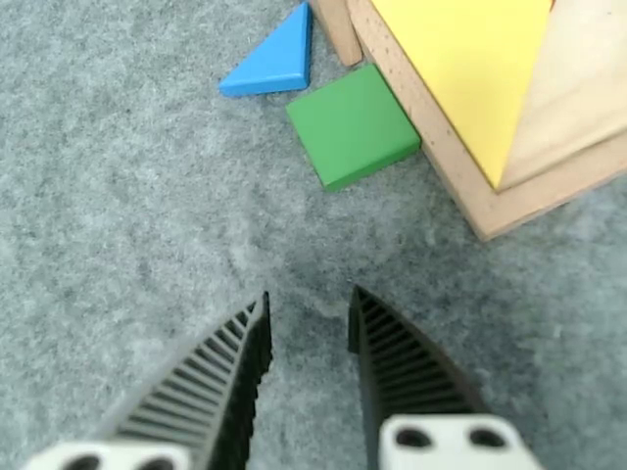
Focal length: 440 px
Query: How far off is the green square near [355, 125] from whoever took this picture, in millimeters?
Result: 149
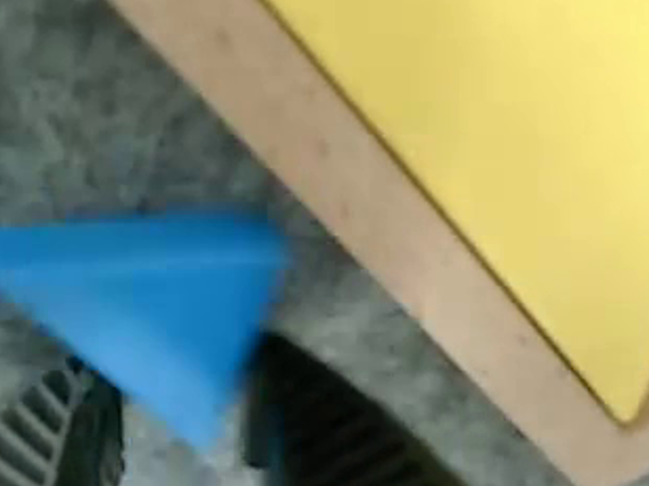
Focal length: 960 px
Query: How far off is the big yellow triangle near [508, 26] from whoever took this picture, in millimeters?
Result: 105
